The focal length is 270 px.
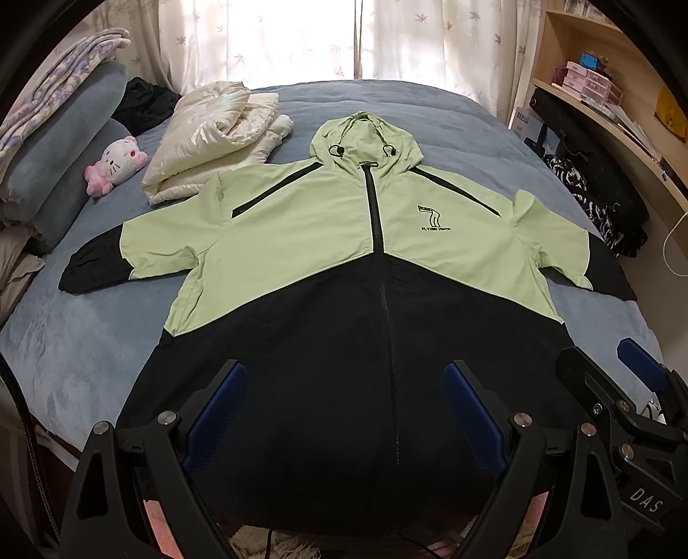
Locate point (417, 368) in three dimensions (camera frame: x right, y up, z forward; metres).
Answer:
(0.078, -0.077, 0.263)

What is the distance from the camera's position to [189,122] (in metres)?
0.40

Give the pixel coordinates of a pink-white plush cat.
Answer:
[116,164]

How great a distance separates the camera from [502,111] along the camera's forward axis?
92.4 cm

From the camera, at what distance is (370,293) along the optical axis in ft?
1.05

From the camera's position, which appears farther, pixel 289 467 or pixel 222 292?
pixel 222 292

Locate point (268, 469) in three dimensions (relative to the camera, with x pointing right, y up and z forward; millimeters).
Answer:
(-69, -161, 200)

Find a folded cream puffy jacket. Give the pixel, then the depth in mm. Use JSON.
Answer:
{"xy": [215, 138], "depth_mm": 388}

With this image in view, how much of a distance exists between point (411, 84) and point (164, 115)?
116.9 centimetres

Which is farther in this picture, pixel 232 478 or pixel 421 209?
pixel 421 209

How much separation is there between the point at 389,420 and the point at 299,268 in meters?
0.21

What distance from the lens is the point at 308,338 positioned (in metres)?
0.28

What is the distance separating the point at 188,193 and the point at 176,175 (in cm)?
5.6

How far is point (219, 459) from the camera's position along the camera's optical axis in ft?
0.66

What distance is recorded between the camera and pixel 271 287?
32.4 cm

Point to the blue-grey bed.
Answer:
(78, 344)

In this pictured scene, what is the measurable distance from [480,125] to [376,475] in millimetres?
1001

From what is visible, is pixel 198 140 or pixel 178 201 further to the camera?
pixel 178 201

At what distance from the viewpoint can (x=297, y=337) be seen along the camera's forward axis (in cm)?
28.2

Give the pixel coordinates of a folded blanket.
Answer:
(53, 89)

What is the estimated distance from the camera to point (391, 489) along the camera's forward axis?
19.1 centimetres
